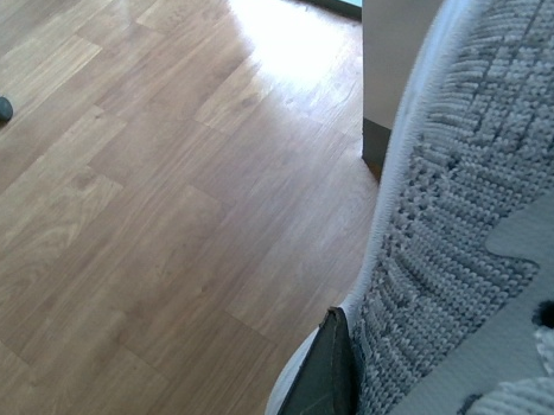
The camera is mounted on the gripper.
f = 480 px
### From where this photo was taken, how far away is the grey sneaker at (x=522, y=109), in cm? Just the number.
6.4

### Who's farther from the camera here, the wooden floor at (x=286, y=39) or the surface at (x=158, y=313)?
wooden floor at (x=286, y=39)

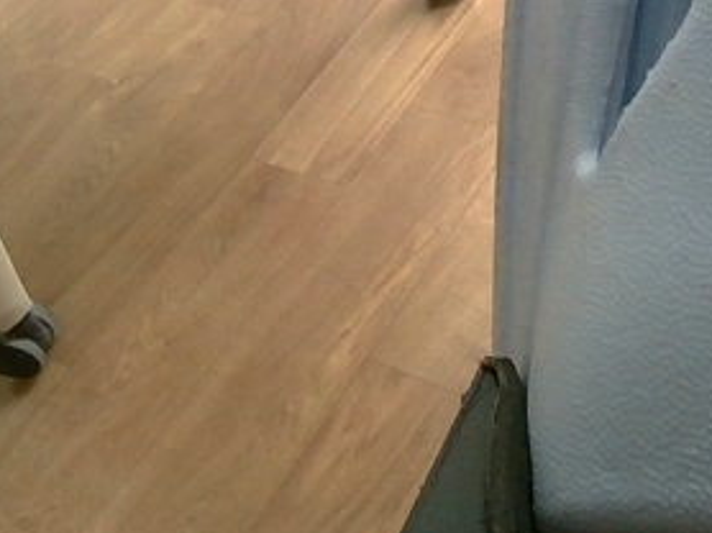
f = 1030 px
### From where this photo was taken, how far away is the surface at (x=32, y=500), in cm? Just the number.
77.2

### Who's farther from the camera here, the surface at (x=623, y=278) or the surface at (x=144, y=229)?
surface at (x=144, y=229)

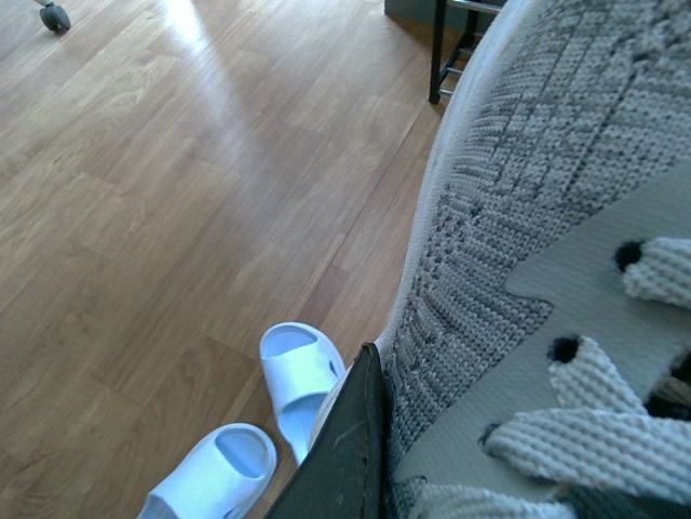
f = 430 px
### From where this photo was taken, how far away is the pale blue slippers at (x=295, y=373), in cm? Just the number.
48.8

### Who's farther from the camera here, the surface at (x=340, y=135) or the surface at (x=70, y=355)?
surface at (x=340, y=135)

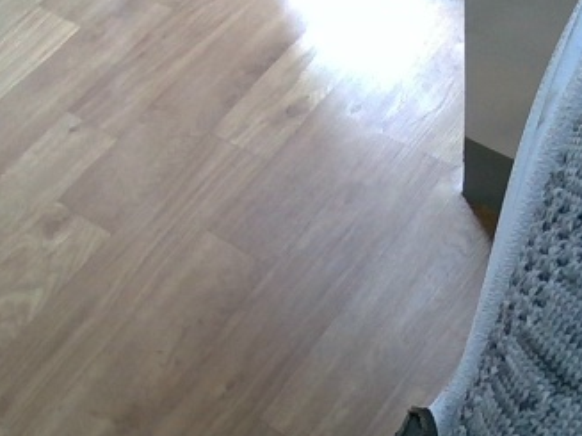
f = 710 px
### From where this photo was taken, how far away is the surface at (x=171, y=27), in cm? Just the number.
112.0

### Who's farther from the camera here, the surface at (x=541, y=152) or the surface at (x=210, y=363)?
surface at (x=210, y=363)

